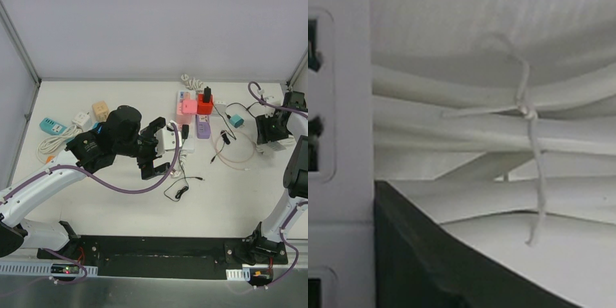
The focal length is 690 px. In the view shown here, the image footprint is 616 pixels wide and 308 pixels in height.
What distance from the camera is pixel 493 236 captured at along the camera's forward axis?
0.195 metres

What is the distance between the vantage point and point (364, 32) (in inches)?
4.94

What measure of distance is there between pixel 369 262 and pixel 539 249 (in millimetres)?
113

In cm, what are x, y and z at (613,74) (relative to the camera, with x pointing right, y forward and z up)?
(3.6, 19.3, 2.1)

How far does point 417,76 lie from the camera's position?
186 millimetres

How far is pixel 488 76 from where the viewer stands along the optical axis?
19.8 cm

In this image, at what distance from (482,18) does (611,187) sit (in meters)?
0.054

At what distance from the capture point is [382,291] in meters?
0.122

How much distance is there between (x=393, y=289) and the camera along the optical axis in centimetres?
11.2

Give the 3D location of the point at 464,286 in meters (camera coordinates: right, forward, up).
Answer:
(0.000, 0.091, -0.016)

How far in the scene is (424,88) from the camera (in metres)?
0.184

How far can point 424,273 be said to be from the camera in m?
0.096

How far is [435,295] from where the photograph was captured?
8.9 cm

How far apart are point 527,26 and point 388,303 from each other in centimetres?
10.2

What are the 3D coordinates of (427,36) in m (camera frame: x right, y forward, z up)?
(-0.010, 0.187, 0.032)
